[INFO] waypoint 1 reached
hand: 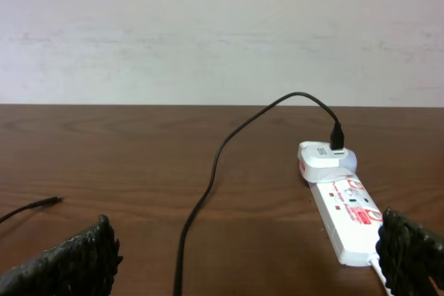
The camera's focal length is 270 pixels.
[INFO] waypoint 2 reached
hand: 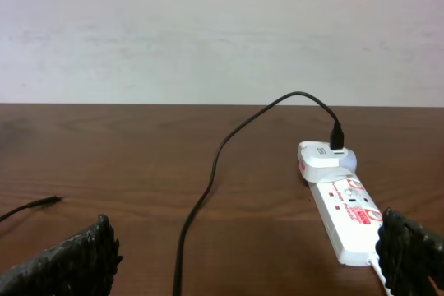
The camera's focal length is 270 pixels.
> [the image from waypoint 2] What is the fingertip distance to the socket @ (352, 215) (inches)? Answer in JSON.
{"estimate_in": 9.4}
